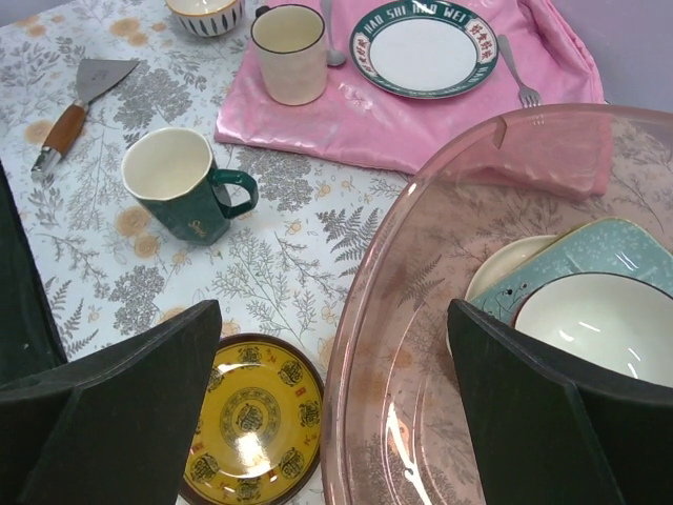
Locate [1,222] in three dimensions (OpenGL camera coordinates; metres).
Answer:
(-0.398, 0.041, -0.484)

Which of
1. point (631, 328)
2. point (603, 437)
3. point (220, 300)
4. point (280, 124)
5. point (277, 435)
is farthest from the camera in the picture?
point (280, 124)

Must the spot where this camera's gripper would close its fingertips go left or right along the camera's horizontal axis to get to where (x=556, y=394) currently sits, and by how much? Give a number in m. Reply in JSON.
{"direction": "right", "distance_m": 0.042}

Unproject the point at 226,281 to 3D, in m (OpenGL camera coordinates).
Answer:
(-0.118, -0.026, -0.441)

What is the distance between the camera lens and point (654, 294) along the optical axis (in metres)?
0.283

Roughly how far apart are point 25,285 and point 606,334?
1.838ft

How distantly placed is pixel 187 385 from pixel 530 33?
66.3cm

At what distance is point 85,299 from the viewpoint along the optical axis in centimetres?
43.7

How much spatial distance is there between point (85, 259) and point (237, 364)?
0.222 meters

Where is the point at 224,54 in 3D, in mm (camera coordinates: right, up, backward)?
(-164, 296, -598)

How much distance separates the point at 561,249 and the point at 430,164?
6.83 inches

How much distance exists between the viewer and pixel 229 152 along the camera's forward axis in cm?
51.7

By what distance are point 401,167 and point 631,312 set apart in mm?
265

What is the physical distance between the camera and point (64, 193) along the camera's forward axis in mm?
500

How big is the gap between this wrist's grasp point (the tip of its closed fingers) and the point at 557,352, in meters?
0.076

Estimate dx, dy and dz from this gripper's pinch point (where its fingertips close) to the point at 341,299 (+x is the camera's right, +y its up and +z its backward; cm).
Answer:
(0.6, -2.4, -27.7)

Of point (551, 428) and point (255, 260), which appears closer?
point (551, 428)

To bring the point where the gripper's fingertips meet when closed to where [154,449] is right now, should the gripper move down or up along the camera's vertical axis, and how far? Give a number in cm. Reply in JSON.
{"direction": "down", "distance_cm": 2.6}

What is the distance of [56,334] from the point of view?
0.422 meters

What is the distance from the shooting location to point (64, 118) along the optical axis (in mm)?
524

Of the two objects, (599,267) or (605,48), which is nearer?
(599,267)

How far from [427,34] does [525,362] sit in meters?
0.608

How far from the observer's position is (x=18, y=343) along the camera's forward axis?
1.374 feet

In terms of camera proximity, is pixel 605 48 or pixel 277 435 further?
pixel 605 48

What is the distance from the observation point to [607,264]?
38.0 centimetres

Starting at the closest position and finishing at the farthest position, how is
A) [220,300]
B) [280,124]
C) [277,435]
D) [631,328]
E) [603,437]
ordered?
[603,437] < [631,328] < [277,435] < [220,300] < [280,124]

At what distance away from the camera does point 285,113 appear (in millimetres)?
530
